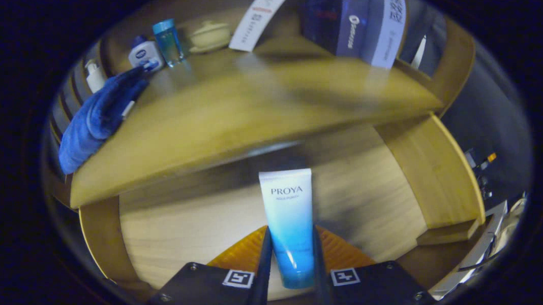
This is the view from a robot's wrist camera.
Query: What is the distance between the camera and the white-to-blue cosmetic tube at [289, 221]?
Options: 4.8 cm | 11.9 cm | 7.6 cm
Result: 11.9 cm
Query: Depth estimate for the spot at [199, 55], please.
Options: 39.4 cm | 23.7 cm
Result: 23.7 cm
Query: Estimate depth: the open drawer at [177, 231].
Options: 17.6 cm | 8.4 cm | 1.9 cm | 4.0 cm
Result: 17.6 cm
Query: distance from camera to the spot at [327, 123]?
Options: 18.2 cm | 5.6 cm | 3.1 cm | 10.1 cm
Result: 10.1 cm
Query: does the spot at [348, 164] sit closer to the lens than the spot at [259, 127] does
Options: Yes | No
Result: No
